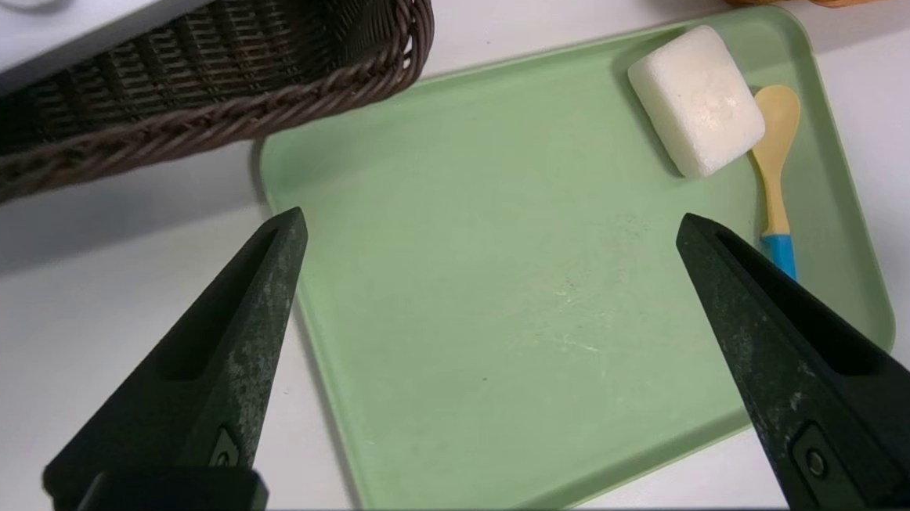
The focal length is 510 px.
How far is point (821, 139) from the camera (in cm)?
36.0
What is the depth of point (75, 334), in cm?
26.3
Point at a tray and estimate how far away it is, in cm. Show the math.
Location: (460, 310)
Edge pixels: (519, 58), (645, 474)
Size in pixels = sqrt((645 - 519)^2 + (474 - 58)^2) = 435 px
Actual size ≈ 27.3 cm
Distance = focal length * actual size / size in pixels = 510 * 27.3 / 435 = 32.0 cm
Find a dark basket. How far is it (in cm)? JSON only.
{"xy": [186, 114], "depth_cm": 18.6}
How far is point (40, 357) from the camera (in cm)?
25.9
